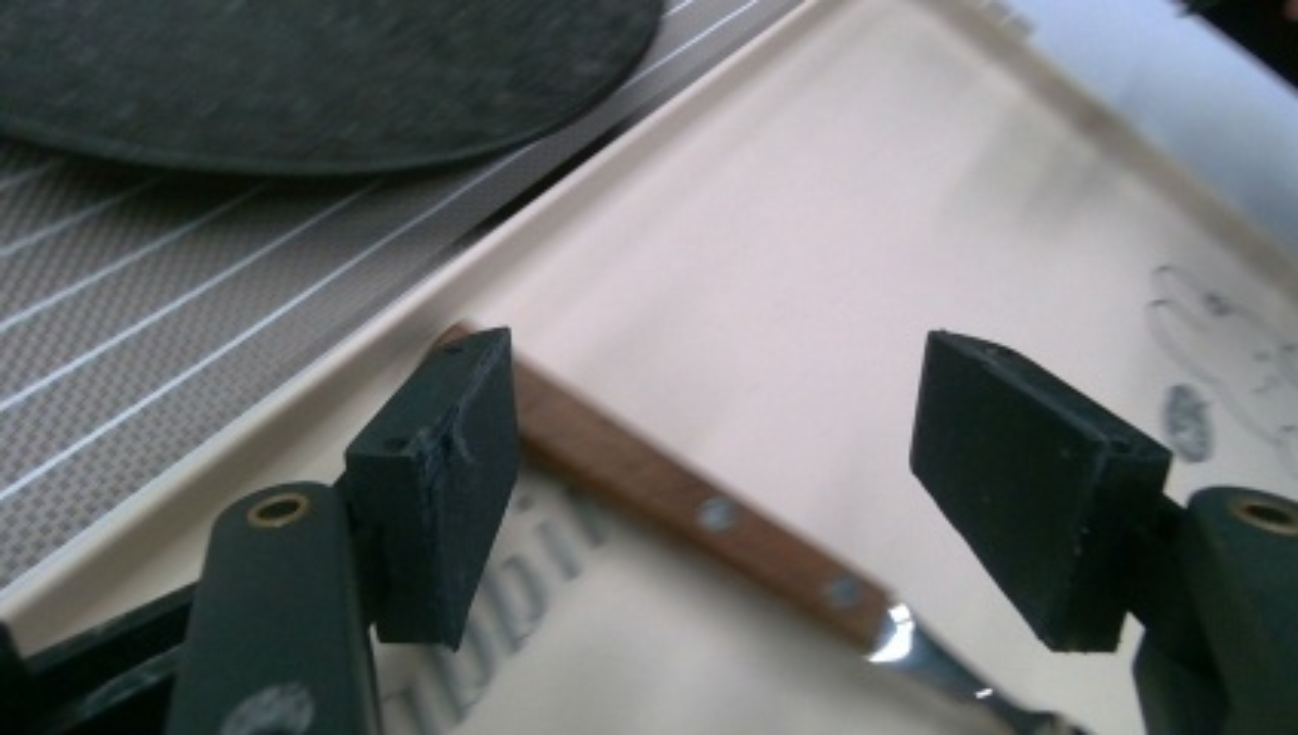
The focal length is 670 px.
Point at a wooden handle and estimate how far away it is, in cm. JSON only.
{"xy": [580, 445], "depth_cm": 12.4}
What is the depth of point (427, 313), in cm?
12.9
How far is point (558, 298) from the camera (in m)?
0.150
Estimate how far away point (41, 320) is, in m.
0.116
